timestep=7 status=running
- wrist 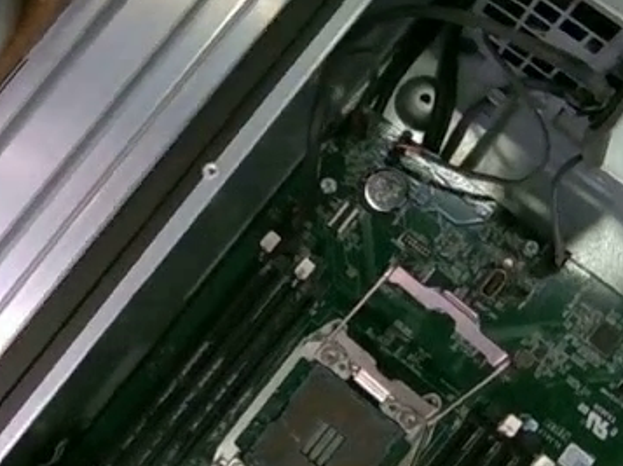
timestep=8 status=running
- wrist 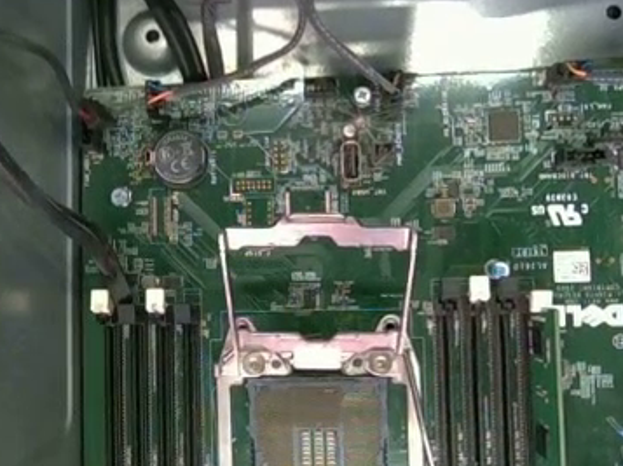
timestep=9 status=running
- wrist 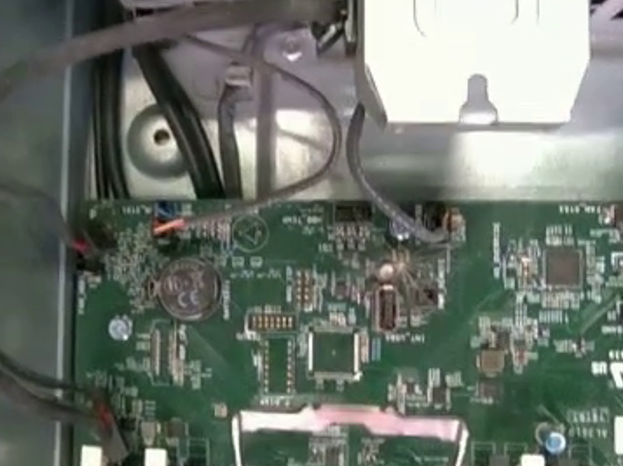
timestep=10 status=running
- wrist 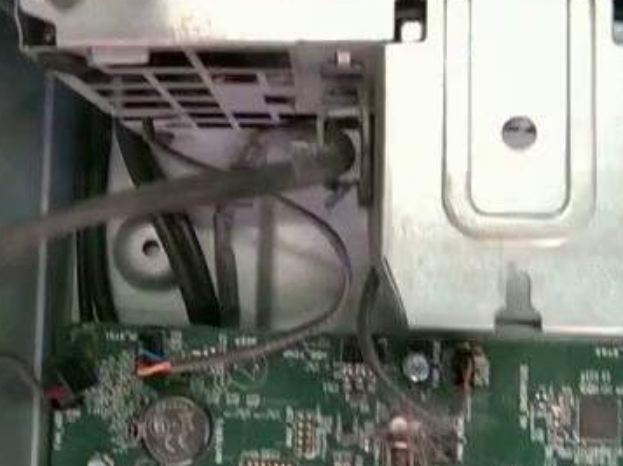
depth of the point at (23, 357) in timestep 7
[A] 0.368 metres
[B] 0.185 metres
B
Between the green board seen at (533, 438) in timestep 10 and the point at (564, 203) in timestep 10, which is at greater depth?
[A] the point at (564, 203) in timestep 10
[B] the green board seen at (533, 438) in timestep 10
B
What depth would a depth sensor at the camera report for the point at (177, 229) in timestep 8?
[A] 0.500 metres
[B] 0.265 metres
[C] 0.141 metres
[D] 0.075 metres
B
